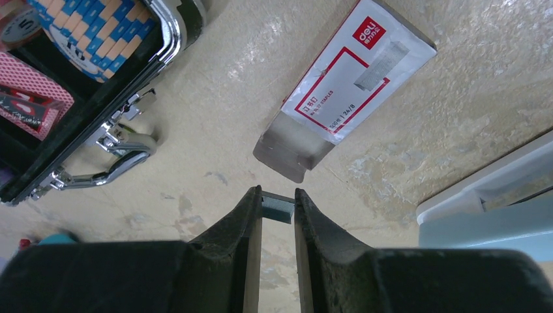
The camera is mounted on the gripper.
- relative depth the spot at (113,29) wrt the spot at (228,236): 2.6 cm.
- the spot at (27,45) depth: 15.2 cm.
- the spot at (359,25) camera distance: 11.8 cm.
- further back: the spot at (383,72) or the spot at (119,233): The spot at (119,233).
